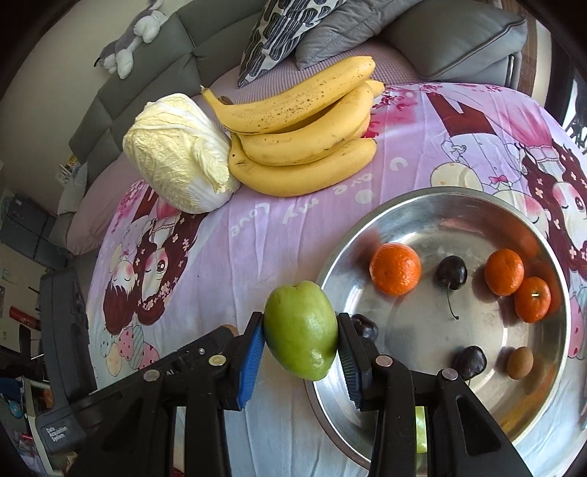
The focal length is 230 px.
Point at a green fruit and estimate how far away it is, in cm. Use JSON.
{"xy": [300, 328], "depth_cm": 9.8}
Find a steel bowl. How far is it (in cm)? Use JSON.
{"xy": [441, 222], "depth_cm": 16.9}
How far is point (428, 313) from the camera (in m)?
0.158
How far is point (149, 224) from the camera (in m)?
0.356
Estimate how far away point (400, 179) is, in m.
0.204
